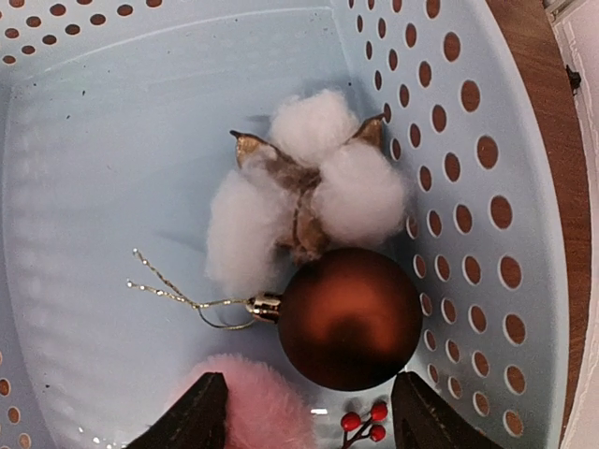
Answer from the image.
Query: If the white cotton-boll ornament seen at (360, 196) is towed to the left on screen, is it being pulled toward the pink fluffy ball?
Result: yes
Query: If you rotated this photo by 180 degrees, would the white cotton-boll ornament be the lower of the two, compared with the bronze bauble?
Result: yes
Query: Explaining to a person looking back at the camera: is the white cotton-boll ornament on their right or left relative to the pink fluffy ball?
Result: left
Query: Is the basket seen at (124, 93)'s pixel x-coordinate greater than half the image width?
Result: no
